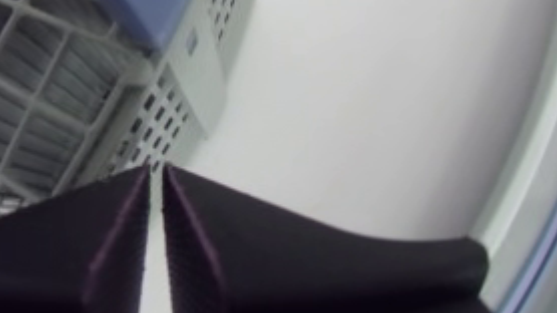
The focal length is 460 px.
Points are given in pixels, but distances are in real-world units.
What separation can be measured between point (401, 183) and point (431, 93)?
4.7cm

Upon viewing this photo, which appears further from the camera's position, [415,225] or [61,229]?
[415,225]

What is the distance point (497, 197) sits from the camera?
17.8 centimetres

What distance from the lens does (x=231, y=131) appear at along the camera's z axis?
21.5 centimetres

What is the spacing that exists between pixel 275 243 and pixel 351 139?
6.38 inches

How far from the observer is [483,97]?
8.76 inches

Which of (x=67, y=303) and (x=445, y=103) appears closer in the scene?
(x=67, y=303)

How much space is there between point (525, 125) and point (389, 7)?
0.310 ft

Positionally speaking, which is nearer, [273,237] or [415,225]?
[273,237]

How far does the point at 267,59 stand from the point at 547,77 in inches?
5.42

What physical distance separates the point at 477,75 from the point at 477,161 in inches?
1.75

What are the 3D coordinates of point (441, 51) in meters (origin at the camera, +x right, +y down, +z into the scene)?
(0.088, -0.050, 0.225)

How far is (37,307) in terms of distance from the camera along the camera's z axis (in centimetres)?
3.6

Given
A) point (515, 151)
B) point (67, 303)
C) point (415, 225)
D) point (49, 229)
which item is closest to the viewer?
point (67, 303)

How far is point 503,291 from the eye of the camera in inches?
8.15

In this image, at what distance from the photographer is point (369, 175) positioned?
215 millimetres

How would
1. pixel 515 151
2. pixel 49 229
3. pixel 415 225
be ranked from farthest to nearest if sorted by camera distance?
pixel 415 225
pixel 515 151
pixel 49 229

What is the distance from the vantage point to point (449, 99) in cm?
22.2

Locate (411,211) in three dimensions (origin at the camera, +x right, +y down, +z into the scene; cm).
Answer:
(6.5, 2.8, 21.3)

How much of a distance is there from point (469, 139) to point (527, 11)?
0.288 ft

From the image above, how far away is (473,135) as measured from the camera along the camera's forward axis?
0.22m

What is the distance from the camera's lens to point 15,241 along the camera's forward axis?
0.166 feet

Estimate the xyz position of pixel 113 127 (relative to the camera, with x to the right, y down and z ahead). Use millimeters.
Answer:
(-42, -7, 112)
